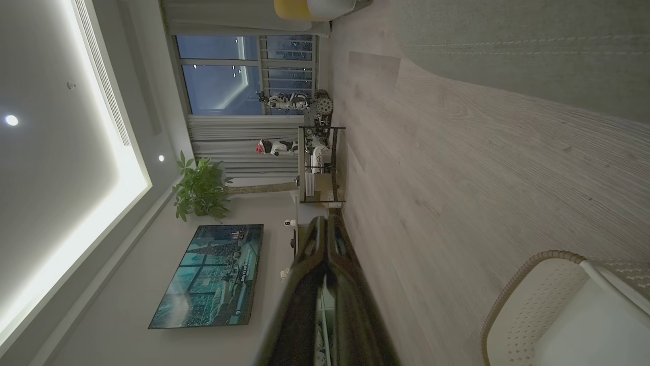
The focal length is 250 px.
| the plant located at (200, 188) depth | 3.24 m |
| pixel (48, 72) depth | 2.21 m |
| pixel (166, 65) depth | 3.35 m |
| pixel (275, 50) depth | 3.51 m |
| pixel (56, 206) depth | 2.29 m |
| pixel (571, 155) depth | 0.41 m |
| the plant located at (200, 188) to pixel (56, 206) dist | 1.34 m |
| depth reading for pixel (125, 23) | 3.01 m |
